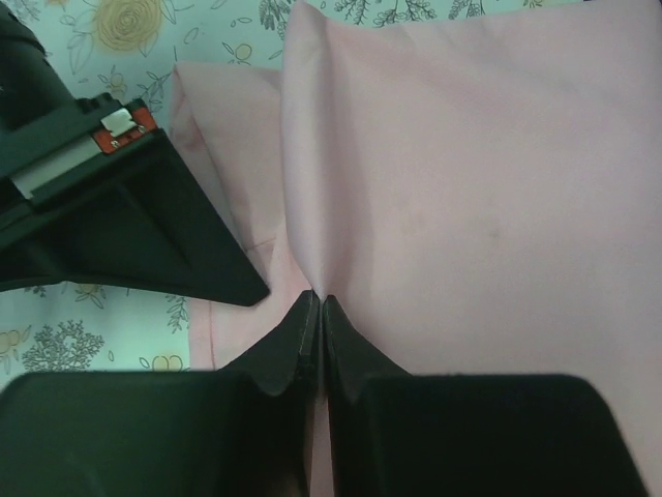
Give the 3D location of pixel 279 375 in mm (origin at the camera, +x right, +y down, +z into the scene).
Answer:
(-8, 23, 75)

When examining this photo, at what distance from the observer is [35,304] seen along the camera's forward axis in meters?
0.219

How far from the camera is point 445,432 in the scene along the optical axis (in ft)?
0.100

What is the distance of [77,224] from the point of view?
0.151 meters

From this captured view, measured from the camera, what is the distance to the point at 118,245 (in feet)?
0.524

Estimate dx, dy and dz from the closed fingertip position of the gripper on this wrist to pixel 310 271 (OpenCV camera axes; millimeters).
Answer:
(-3, -10, 16)

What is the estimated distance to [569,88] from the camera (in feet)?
0.589

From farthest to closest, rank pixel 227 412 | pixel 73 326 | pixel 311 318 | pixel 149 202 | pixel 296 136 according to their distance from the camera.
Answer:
pixel 73 326 > pixel 296 136 > pixel 149 202 > pixel 311 318 > pixel 227 412

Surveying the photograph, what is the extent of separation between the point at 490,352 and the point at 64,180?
177 mm

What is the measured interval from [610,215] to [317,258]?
4.93 inches

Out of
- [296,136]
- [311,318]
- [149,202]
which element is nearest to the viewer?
[311,318]

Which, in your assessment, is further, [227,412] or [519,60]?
[519,60]

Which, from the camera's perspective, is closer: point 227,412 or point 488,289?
point 227,412

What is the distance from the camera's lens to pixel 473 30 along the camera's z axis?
19.4 centimetres

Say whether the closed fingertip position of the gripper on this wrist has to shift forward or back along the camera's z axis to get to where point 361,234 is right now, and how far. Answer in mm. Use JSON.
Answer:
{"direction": "forward", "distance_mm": 35}

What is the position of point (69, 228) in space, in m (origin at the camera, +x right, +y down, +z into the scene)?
(-0.095, -0.009, 0.151)

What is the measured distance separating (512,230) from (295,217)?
3.77 inches

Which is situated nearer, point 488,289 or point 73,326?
point 488,289

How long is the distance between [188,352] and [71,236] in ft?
0.260

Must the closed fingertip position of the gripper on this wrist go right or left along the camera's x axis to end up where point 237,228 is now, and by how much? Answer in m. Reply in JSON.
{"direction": "left", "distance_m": 0.041}

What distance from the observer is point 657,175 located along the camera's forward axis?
165 mm

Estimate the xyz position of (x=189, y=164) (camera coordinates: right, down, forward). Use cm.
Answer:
(-6.6, -4.4, 20.2)

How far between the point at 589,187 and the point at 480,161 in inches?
1.83

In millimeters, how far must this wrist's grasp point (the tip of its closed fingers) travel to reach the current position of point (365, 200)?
61

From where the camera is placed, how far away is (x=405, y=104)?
0.195 metres

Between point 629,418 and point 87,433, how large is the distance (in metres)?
0.196

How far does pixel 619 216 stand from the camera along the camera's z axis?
16.8cm
